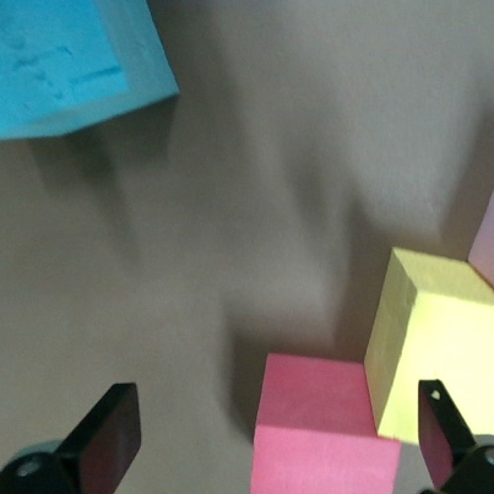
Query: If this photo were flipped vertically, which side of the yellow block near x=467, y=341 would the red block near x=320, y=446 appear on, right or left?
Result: left
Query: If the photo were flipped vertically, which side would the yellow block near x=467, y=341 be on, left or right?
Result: right
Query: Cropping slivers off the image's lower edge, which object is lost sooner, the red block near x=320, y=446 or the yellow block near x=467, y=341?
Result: the red block
